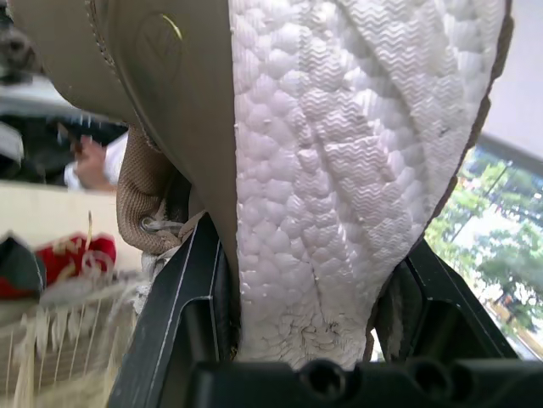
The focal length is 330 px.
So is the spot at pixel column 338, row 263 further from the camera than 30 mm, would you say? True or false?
true
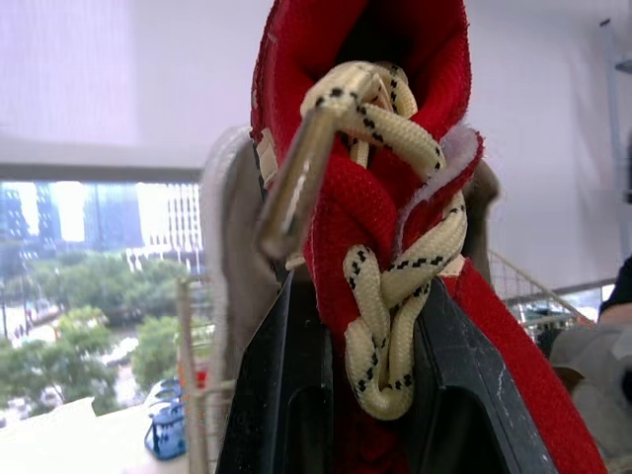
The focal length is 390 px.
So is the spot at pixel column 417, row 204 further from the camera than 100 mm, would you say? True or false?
false
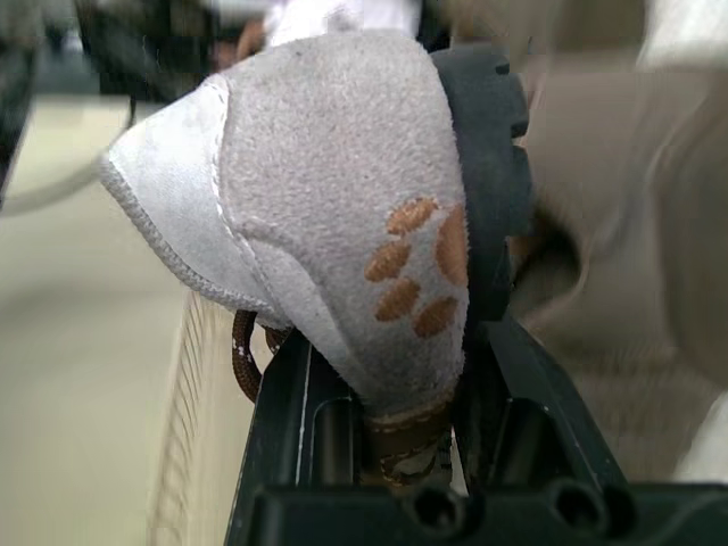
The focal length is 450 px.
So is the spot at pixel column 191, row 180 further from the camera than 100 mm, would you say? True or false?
false
